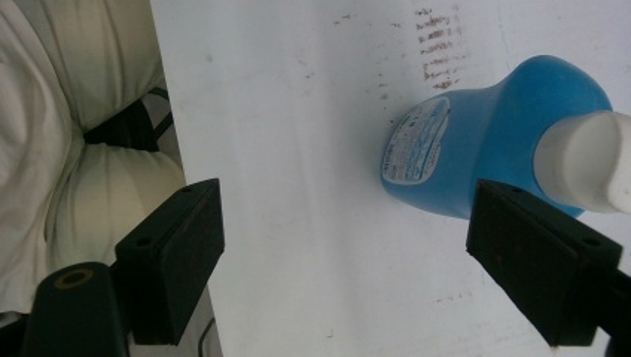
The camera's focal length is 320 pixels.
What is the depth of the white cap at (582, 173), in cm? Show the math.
Real span ≈ 2.9 cm
Edges: (582, 116), (582, 207)
Apparent span = 207 − 116 = 91 px
Depth = focal length × real span ÷ apparent span = 320 × 2.9 ÷ 91 = 10.2 cm
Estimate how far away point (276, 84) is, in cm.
28.1
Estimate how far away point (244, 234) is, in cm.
28.9
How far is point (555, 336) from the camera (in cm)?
6.8
